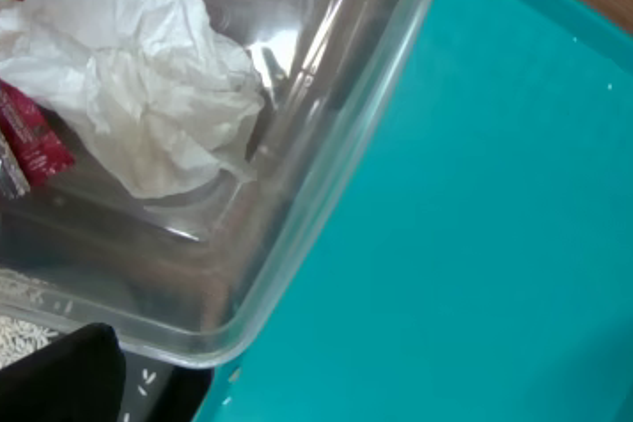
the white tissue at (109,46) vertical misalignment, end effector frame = Up: 6 mm.
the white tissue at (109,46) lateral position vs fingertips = Left: 122 mm.
